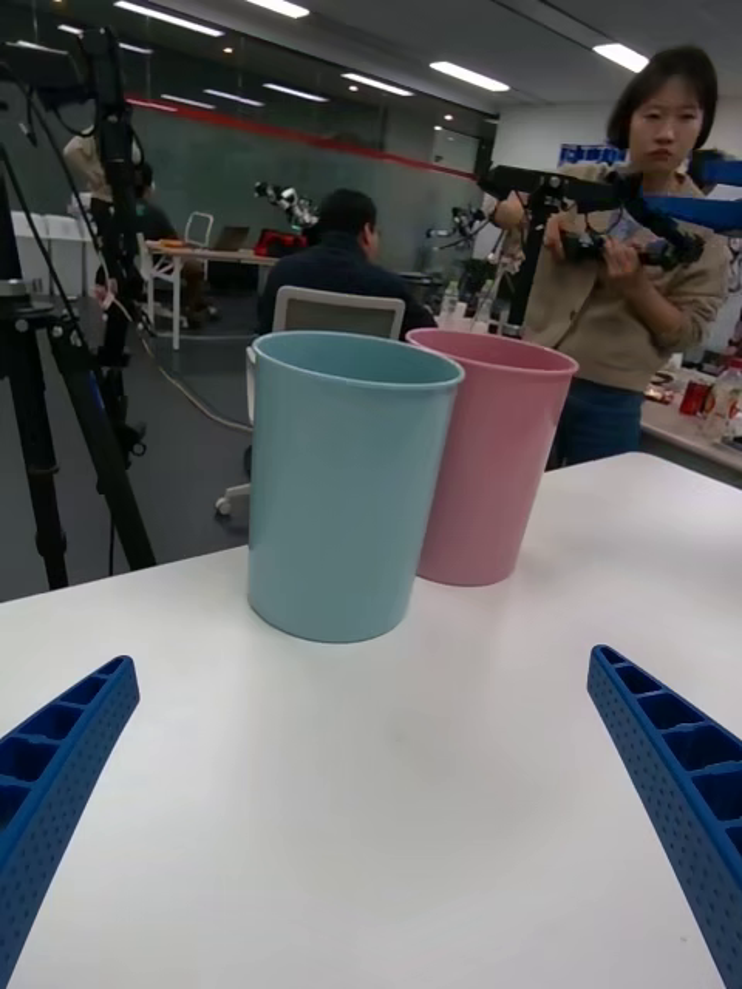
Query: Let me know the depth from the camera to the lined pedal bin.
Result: no lined pedal bin visible
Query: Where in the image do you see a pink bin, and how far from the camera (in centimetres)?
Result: (487,456), 51.4 centimetres
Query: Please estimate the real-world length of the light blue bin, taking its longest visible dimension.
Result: 25.2 centimetres
